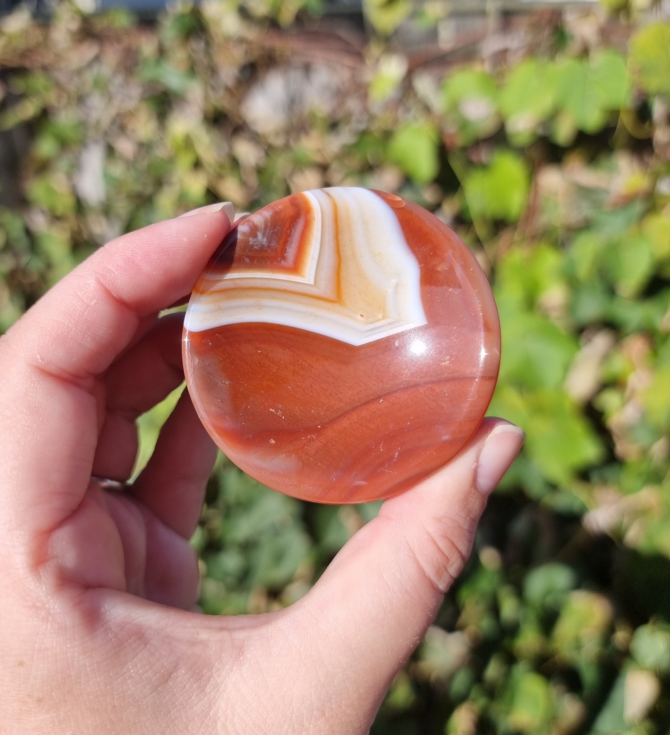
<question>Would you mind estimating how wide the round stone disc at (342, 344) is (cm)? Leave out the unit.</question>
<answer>6.1</answer>
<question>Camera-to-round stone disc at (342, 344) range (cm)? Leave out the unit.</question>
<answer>17.9</answer>
